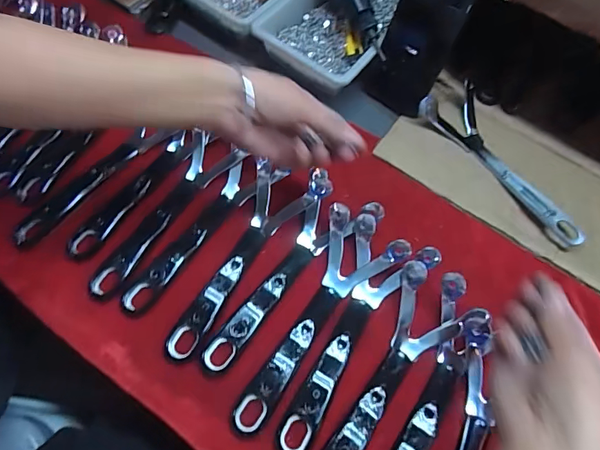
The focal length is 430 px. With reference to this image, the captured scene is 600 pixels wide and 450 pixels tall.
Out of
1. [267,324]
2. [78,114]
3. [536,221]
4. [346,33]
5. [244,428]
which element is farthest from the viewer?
[346,33]

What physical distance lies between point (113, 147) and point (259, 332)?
26.3 cm

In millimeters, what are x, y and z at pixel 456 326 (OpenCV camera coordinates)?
(145, 93, 415)

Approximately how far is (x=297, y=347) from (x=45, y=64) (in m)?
0.307

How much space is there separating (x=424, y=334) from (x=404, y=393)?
0.056 metres

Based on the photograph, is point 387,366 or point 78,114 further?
point 387,366

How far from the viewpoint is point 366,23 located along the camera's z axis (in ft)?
1.632

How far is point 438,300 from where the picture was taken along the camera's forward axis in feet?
1.391

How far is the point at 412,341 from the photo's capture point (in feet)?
1.383

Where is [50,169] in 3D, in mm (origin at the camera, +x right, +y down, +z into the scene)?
(-270, -61, 454)

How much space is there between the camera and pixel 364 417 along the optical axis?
0.384m

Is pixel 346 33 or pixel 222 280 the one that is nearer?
pixel 222 280

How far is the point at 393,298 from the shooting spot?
1.419 feet

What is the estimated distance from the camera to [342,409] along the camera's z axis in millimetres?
393

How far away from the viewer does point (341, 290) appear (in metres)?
0.435

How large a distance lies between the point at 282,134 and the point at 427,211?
0.701 feet

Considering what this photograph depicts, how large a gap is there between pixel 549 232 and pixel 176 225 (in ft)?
1.307

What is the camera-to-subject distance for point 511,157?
522 millimetres

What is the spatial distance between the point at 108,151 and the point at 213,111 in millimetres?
205

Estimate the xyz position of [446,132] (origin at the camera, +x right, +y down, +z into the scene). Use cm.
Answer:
(17.3, -11.0, 50.8)

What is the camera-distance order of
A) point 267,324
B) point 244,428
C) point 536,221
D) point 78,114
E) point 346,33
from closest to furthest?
point 78,114 → point 244,428 → point 267,324 → point 536,221 → point 346,33

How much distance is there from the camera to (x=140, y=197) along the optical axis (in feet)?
1.477
